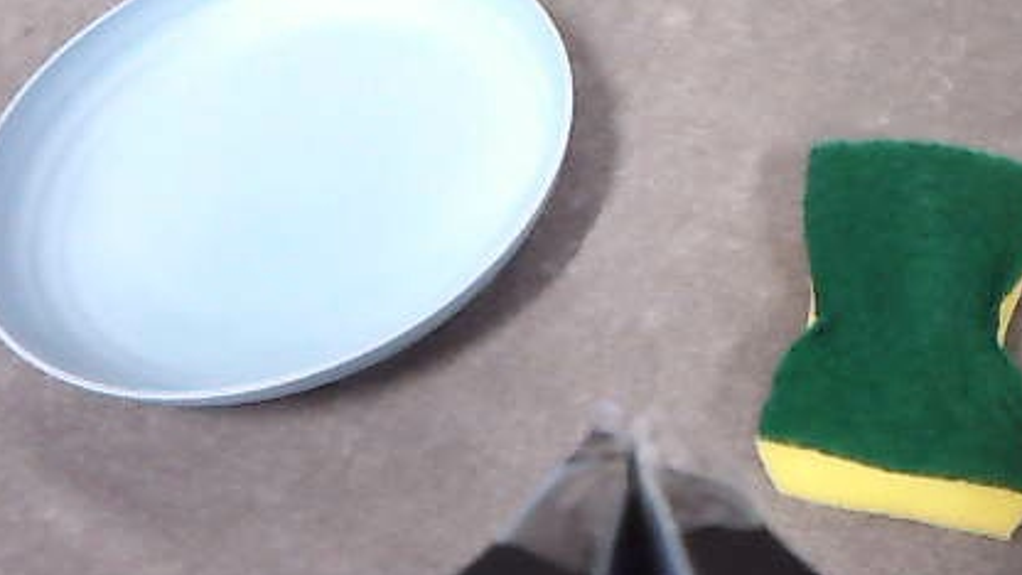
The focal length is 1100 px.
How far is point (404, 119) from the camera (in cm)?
38.9
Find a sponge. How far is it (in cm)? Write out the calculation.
Pixel: (910, 335)
Opposite edges: (889, 516), (958, 149)
Size in pixels = √((958 - 889)² + (516 - 149)²) = 373 px
Actual size ≈ 10.3 cm
Distance from the camera = focal length · actual size / size in pixels = 1100 · 10.3 / 373 = 30.4 cm
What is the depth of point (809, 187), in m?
0.318
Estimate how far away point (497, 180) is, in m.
0.364
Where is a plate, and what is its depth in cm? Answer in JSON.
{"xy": [273, 160], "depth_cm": 38.6}
